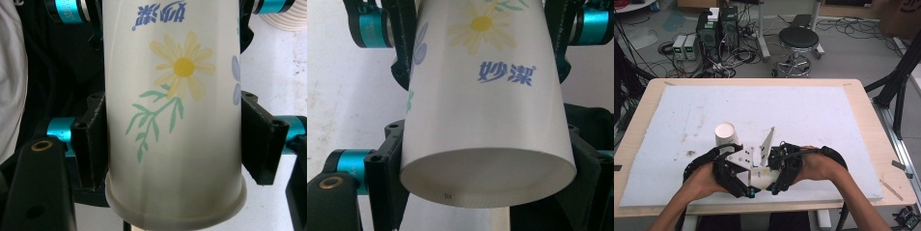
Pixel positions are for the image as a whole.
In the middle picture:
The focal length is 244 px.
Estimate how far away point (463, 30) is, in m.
0.07
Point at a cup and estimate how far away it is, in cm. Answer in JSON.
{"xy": [483, 105], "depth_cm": 6.2}
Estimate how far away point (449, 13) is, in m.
0.07
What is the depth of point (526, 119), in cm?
6.2
